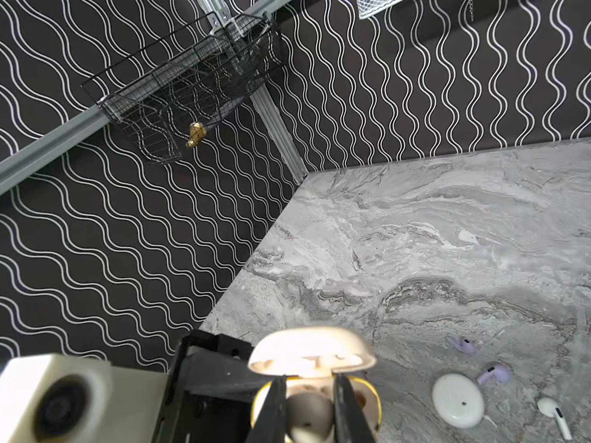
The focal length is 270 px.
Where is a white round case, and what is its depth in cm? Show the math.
Position in the image: (457, 399)
Edges: (438, 413), (479, 388)
Size in pixels = √((479 − 438)² + (413 − 388)²) = 48 px
Actual size ≈ 4.9 cm
Depth = focal length × actual size ÷ size in pixels = 270 × 4.9 ÷ 48 = 27.6 cm
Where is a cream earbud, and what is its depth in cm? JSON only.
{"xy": [309, 420], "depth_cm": 7.5}
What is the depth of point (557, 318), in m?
0.312
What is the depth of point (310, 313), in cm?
47.8
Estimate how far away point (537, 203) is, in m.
0.422
